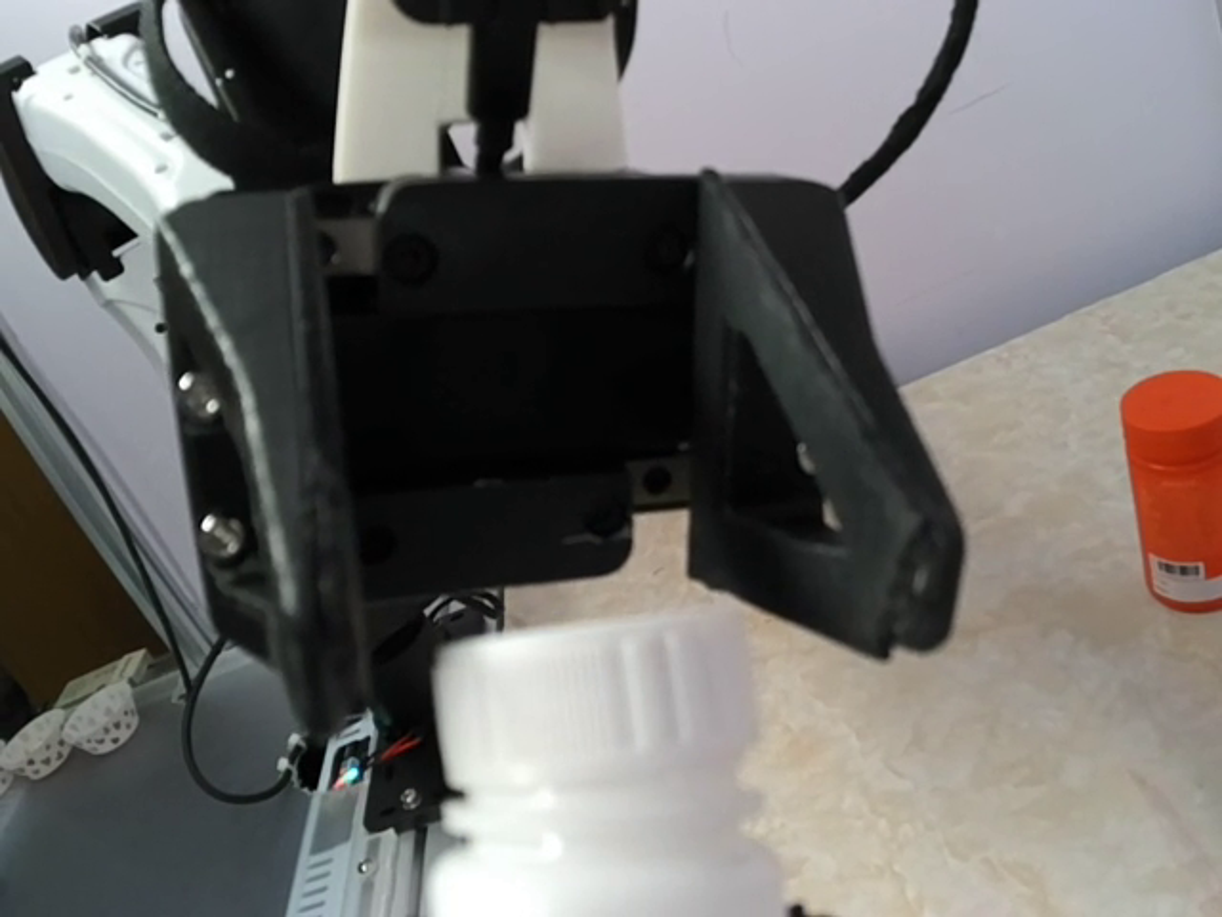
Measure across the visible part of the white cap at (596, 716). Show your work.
Actual size ≈ 1.6 cm
Edges: (586, 626), (604, 779)
Size in the image = √((604 - 586)² + (779 - 626)²) = 154 px
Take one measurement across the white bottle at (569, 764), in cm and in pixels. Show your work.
Actual size ≈ 3.1 cm
Edges: (445, 764), (737, 764)
Size in the image = 737 - 445 = 292 px
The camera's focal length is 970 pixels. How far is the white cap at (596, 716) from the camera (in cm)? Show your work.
Distance from the camera = focal length × actual size / size in the image = 970 × 1.6 / 154 = 10.1 cm
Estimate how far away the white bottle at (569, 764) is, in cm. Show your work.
Distance from the camera = focal length × actual size / size in the image = 970 × 3.1 / 292 = 10.3 cm
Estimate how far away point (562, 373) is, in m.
0.155
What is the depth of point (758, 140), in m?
0.701
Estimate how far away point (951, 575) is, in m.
0.094
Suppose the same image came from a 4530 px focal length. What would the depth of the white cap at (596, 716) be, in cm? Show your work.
Distance from the camera = focal length × actual size / size in the image = 4530 × 1.6 / 154 = 47.1 cm
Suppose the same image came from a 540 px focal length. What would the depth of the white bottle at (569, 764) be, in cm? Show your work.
Distance from the camera = focal length × actual size / size in the image = 540 × 3.1 / 292 = 5.7 cm
